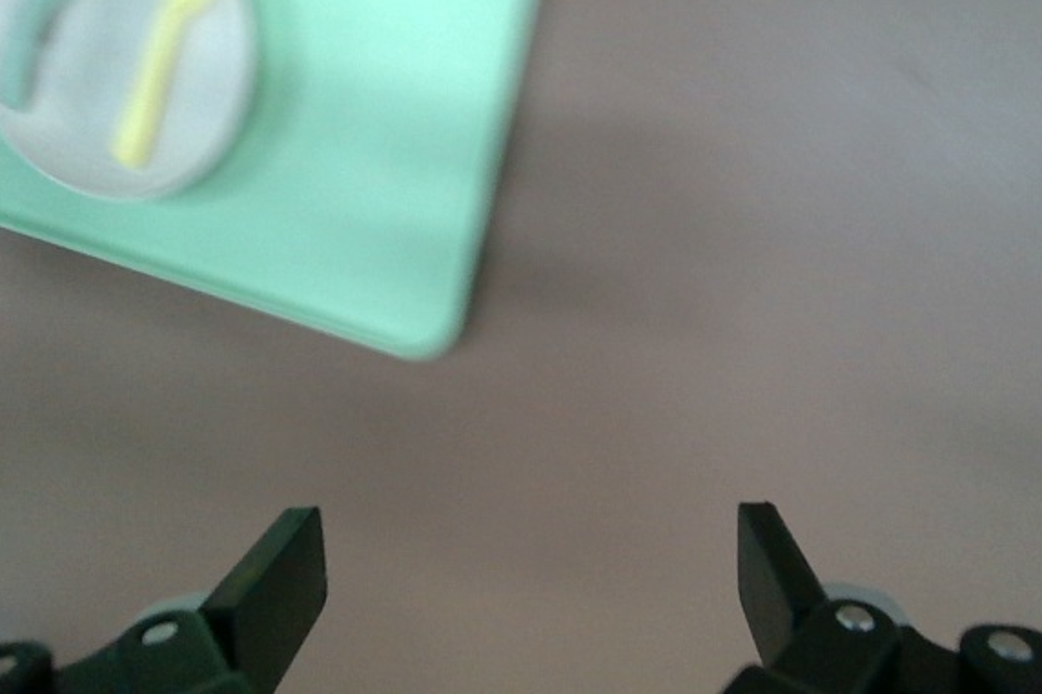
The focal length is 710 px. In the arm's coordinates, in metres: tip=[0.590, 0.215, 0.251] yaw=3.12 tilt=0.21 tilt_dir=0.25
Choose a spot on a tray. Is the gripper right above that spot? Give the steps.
Tray: at (392, 93)
Where the gripper would land: (644, 287)
Offset right in the picture ≈ -0.149 m
Offset up in the picture ≈ 0.114 m
Picture right, in the arm's axes = (cos(yaw), sin(yaw)) = (cos(3.12), sin(3.12)) = (-1.000, 0.022)
Picture up, in the arm's axes = (-sin(yaw), cos(yaw)) = (-0.022, -1.000)
Move = offset right × picture right + offset up × picture up = -0.149 × (-1.000, 0.022) + 0.114 × (-0.022, -1.000) = (0.146, -0.117) m
Goal = tip + move = (0.590, 0.215) + (0.146, -0.117) = (0.736, 0.098) m
Length of the move = √(0.146² + (-0.117)²) = 0.187 m
Lined up (within 0.02 m)? 0.187 ≥ 0.02, so no
